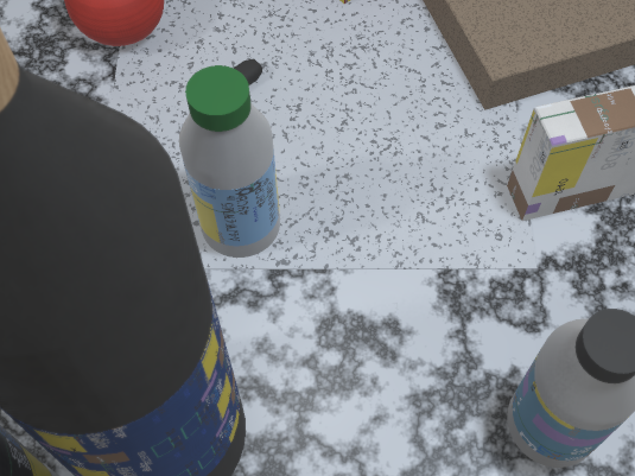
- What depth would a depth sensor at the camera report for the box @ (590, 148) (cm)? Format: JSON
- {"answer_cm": 46.6}
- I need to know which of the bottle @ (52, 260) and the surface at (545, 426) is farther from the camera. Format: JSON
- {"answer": "surface at (545, 426)"}
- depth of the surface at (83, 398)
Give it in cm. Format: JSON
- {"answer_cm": 27.8}
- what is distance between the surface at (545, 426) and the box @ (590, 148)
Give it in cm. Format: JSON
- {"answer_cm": 15.7}
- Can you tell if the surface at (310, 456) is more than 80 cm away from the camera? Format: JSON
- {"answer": false}
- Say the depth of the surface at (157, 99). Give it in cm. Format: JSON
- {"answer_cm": 57.2}
